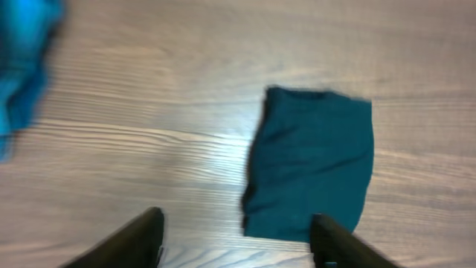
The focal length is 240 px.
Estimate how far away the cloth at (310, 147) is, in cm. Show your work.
True span ≈ 21.6 cm
Edge pixels: (301, 240), (317, 92)
Apparent span = √((317 − 301)² + (240 − 92)²) = 149 px
Depth = focal length × true span / apparent span = 240 × 21.6 / 149 = 34.8 cm
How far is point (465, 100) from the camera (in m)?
0.425
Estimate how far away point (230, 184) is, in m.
0.354
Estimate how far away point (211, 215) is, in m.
0.346
